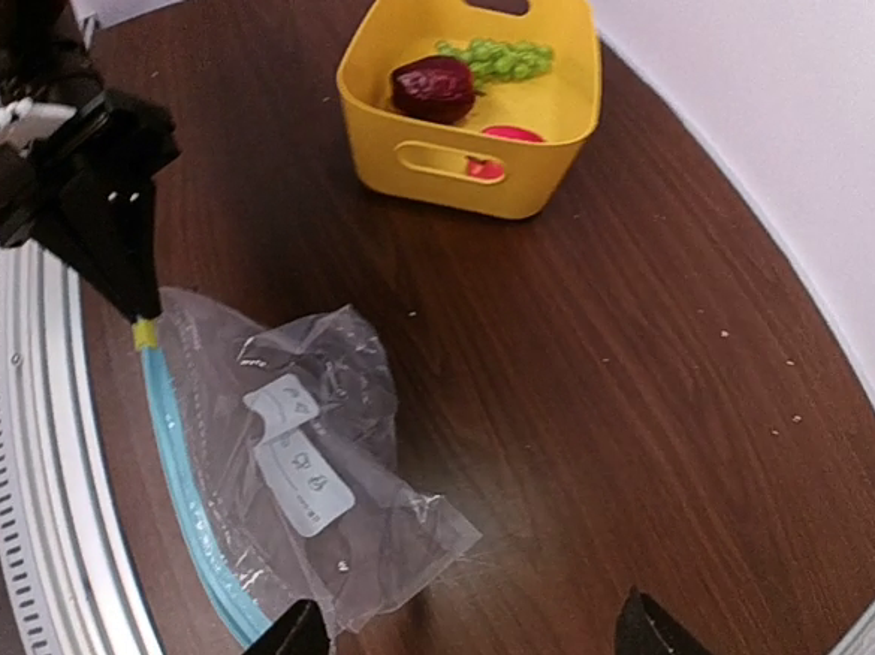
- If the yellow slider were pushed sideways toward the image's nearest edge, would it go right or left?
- Left.
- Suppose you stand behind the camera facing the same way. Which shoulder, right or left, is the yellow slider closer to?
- Left.
